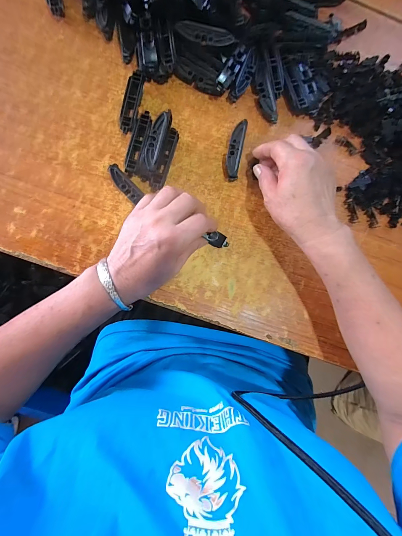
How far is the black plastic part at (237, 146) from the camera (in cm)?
35.5
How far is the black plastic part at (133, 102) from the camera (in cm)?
34.7
